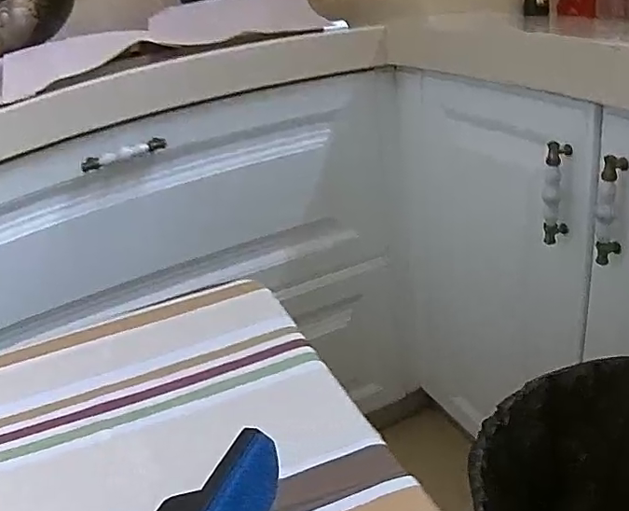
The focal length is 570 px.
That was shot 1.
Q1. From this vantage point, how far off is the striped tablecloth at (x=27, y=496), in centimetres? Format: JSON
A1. {"estimate_cm": 30.6}

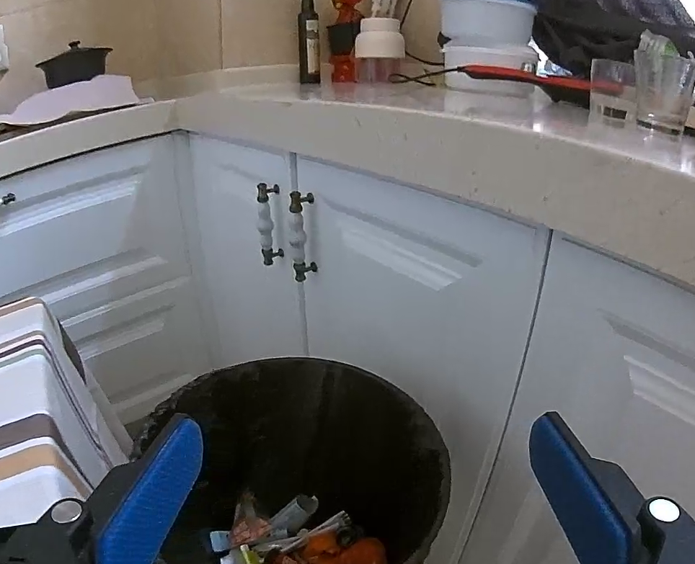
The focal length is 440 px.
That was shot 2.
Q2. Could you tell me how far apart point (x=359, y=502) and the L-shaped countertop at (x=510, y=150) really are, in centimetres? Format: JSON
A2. {"estimate_cm": 39.1}

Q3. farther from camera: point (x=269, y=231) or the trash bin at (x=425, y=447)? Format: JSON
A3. {"estimate": "point (x=269, y=231)"}

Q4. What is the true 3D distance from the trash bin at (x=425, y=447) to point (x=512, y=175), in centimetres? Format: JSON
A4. {"estimate_cm": 23.7}

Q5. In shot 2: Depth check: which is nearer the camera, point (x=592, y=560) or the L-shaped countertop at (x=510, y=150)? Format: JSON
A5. {"estimate": "point (x=592, y=560)"}

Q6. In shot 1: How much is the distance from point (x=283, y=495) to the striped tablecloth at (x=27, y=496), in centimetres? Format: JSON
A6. {"estimate_cm": 17.3}

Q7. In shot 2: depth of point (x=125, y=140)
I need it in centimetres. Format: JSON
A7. {"estimate_cm": 72.9}

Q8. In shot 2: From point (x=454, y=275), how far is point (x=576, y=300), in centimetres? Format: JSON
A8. {"estimate_cm": 12.0}

